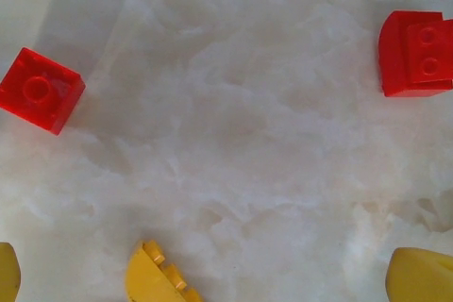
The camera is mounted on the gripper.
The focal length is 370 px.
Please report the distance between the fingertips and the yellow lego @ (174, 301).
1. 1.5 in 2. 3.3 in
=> 2. 3.3 in
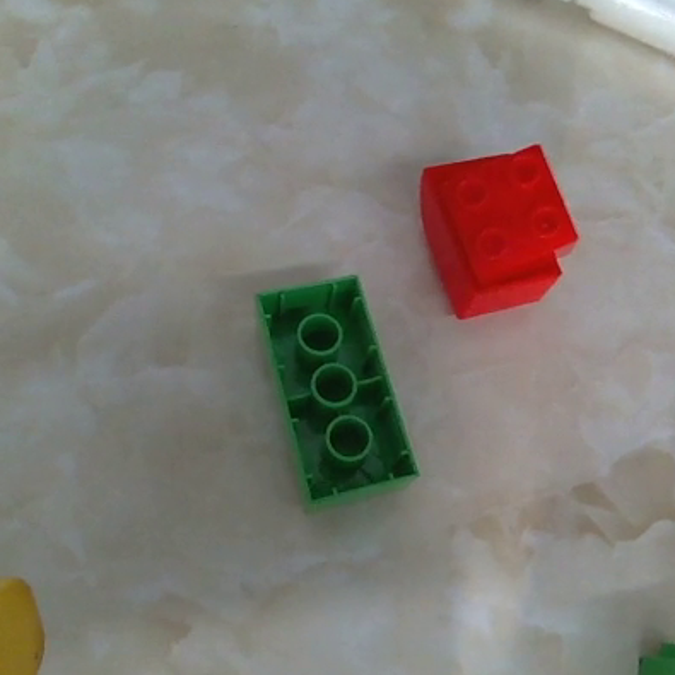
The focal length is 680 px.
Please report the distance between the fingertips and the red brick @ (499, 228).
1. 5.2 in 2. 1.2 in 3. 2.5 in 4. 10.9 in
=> 1. 5.2 in
